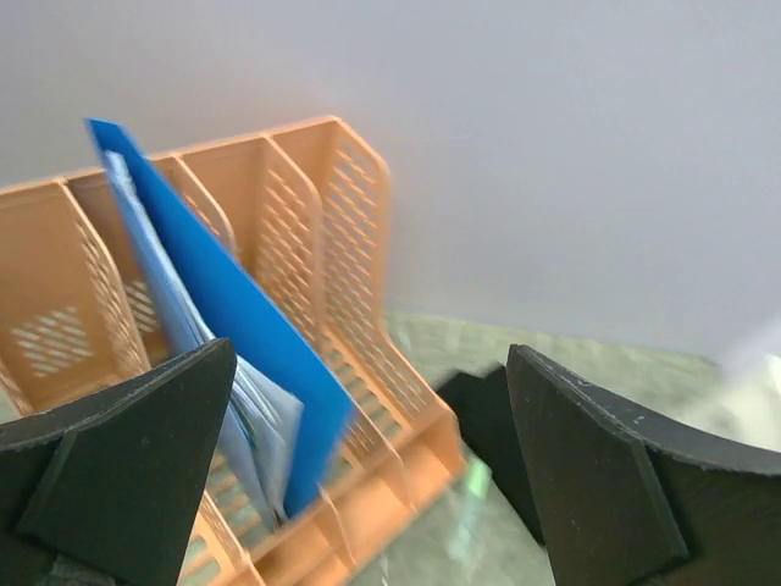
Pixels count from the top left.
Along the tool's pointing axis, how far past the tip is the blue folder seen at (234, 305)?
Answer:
120mm
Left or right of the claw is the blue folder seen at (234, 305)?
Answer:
left
